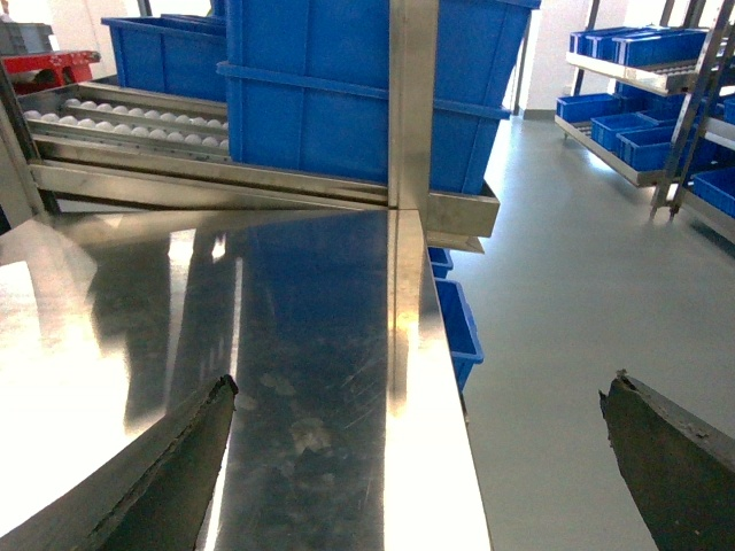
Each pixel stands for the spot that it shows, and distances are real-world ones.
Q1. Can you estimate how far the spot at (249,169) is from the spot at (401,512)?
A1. They're about 62.3 centimeters apart.

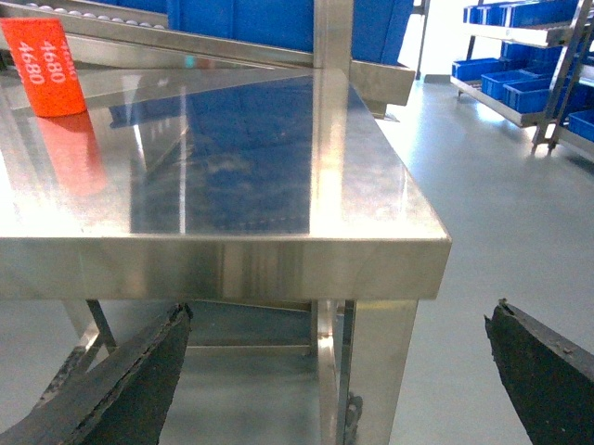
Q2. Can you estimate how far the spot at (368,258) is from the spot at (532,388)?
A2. They're about 11.3 centimeters apart.

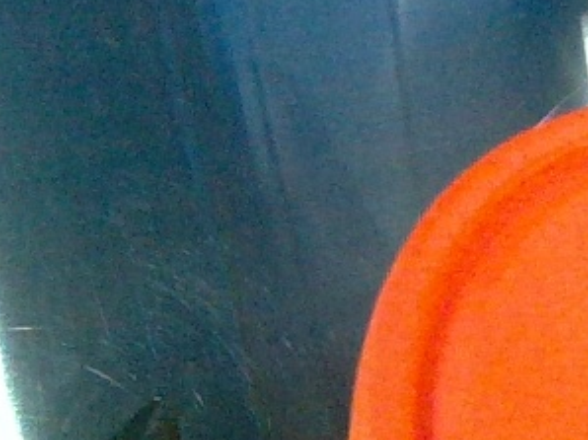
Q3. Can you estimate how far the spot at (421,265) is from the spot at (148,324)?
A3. They're about 9.0 centimeters apart.

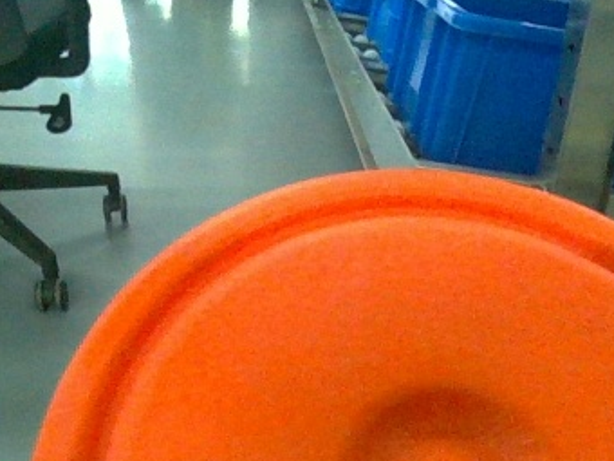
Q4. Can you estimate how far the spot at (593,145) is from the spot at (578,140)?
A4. They're about 1.6 centimeters apart.

